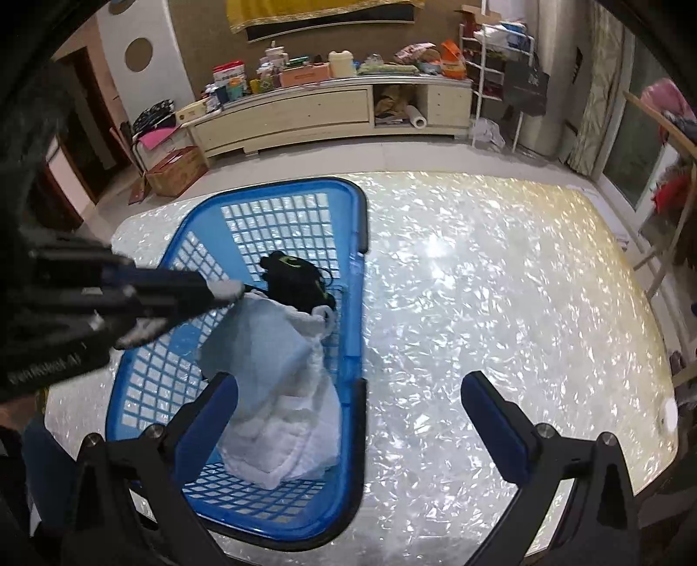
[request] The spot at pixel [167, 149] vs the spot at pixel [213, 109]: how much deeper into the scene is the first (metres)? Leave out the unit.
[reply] 0.208
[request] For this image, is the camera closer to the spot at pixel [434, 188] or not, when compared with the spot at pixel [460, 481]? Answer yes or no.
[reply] No.
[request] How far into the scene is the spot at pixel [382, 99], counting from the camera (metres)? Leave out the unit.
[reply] 1.298
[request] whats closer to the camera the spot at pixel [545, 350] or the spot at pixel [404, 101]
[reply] spot at pixel [545, 350]
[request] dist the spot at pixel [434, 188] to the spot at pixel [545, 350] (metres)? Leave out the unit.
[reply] 0.310
